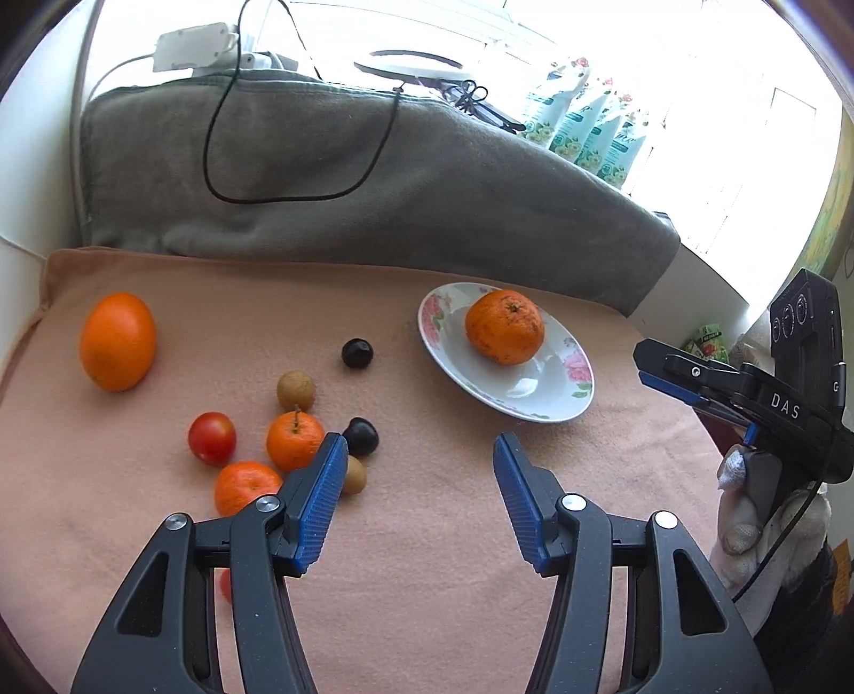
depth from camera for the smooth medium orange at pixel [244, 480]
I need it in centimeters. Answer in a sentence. Measured from the camera, the smooth medium orange at pixel [244, 480] is 13.9 centimeters away.
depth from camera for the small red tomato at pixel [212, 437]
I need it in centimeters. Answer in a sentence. Measured from the camera, the small red tomato at pixel [212, 437] is 15.6 centimeters away.
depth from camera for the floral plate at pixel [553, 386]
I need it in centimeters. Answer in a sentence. Measured from the camera, the floral plate at pixel [553, 386] is 29.2 centimeters away.
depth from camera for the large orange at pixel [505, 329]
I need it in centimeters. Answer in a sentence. Measured from the camera, the large orange at pixel [505, 329] is 27.0 centimeters away.
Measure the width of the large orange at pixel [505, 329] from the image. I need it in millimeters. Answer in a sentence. The physical width of the large orange at pixel [505, 329] comes out to 70 millimeters.
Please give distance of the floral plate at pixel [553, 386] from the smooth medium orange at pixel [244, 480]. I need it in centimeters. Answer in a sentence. From the floral plate at pixel [553, 386] to the smooth medium orange at pixel [244, 480] it is 26.4 centimeters.
